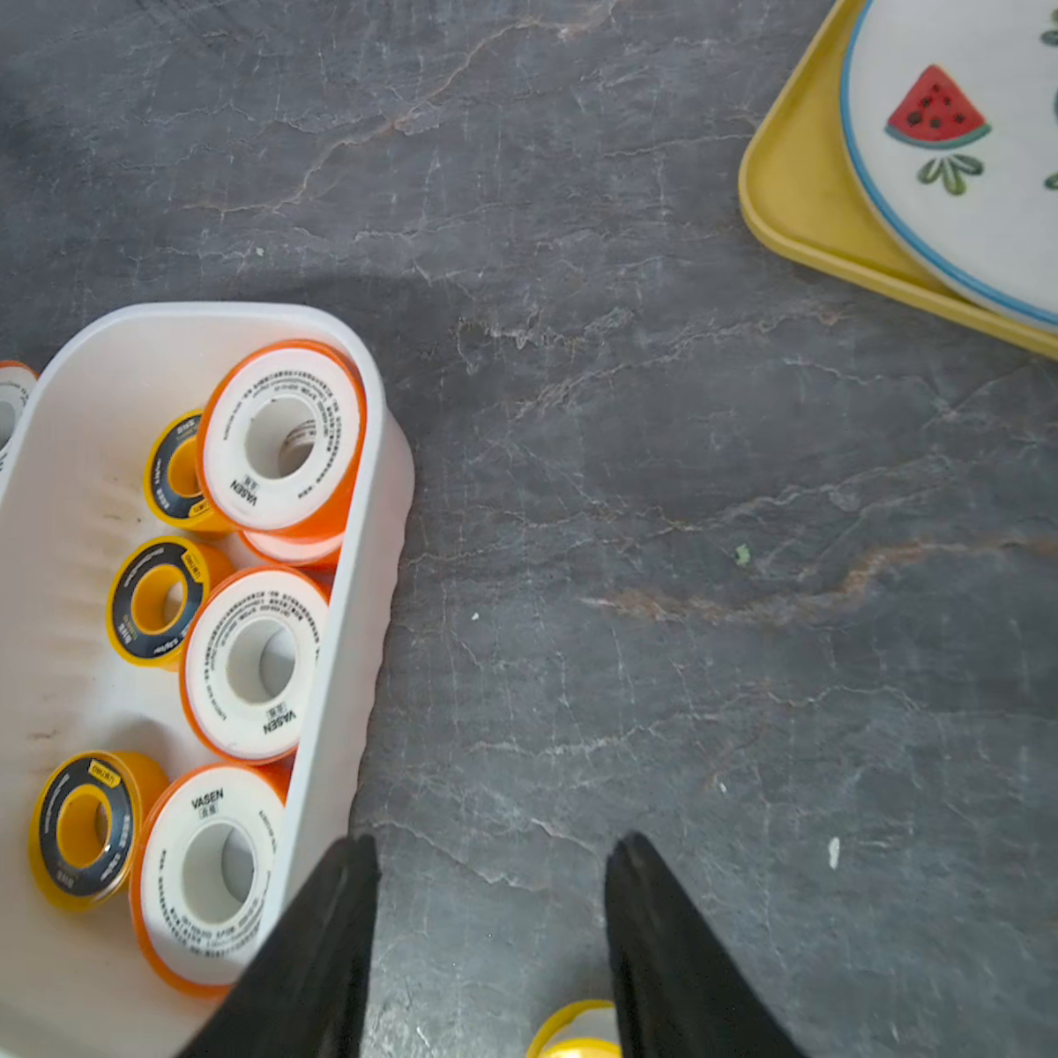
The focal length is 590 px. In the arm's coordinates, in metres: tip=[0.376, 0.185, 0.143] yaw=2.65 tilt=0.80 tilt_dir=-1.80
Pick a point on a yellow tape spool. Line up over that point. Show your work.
Yellow tape spool: pixel (102, 791)
Going straight down, the gripper lands at: (583, 786)
Error right in the picture ≈ -0.192 m
Error up in the picture ≈ -0.005 m
Picture right, in the arm's axes = (cos(yaw), sin(yaw)) = (cos(2.65), sin(2.65)) = (-0.882, 0.472)
Picture up, in the arm's axes = (-sin(yaw), cos(yaw)) = (-0.472, -0.882)
Move = error right · picture right + error up · picture up = -0.192 · (-0.882, 0.472) + (-0.005) · (-0.472, -0.882) = (0.172, -0.086) m
Target = tip + move = (0.376, 0.185) + (0.172, -0.086) = (0.548, 0.099) m
Length of the move = √(0.172² + (-0.086)²) = 0.192 m
Already lined up (within 0.02 m)? 0.192 ≥ 0.02, so no
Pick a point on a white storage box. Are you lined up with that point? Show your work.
White storage box: pixel (20, 979)
Going straight down, the gripper lands at: (583, 786)
Error right in the picture ≈ -0.200 m
Error up in the picture ≈ -0.064 m
Picture right, in the arm's axes = (cos(yaw), sin(yaw)) = (cos(2.65), sin(2.65)) = (-0.882, 0.472)
Picture up, in the arm's axes = (-sin(yaw), cos(yaw)) = (-0.472, -0.882)
Move = error right · picture right + error up · picture up = -0.200 · (-0.882, 0.472) + (-0.064) · (-0.472, -0.882) = (0.207, -0.038) m
Target = tip + move = (0.376, 0.185) + (0.207, -0.038) = (0.583, 0.147) m
Length of the move = √(0.207² + (-0.038)²) = 0.210 m
Lined up (within 0.02 m)? 0.210 ≥ 0.02, so no
